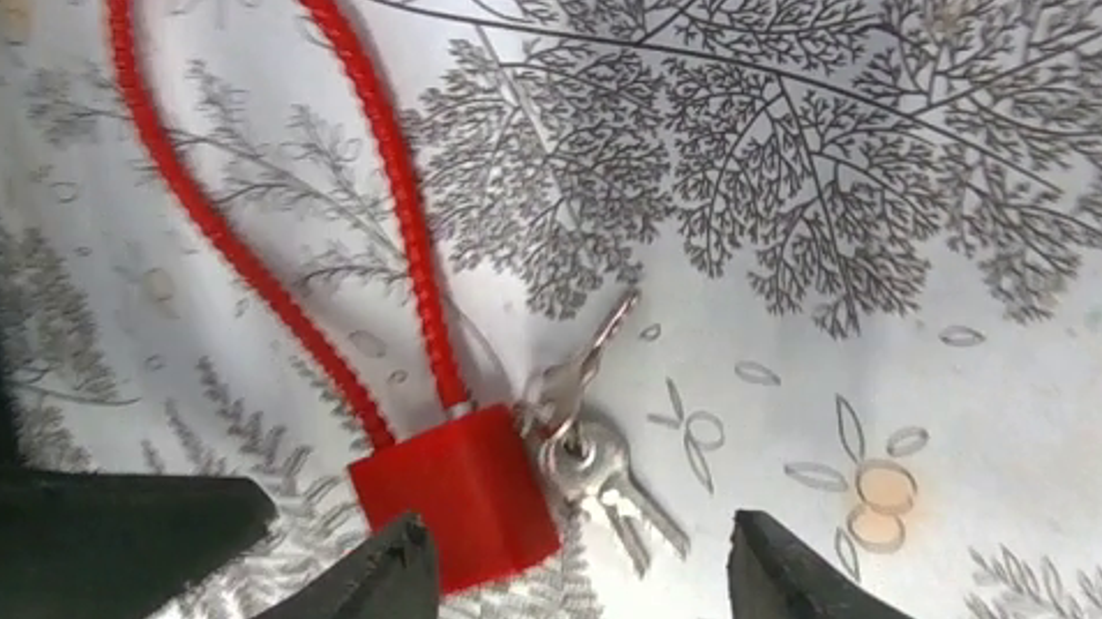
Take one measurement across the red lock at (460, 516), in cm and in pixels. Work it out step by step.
Actual span: about 2.9 cm
Edge pixels: (425, 432), (488, 581)
Span in pixels = sqrt((488 - 425)^2 + (581 - 432)^2) = 162 px
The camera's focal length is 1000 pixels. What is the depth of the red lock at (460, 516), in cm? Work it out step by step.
Depth = focal length * actual span / span in pixels = 1000 * 2.9 / 162 = 17.9 cm
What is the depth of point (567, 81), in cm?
16.1
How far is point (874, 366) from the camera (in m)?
0.155
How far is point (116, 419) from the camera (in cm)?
25.2
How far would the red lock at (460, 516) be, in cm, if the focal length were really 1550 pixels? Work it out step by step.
Depth = focal length * actual span / span in pixels = 1550 * 2.9 / 162 = 27.7 cm
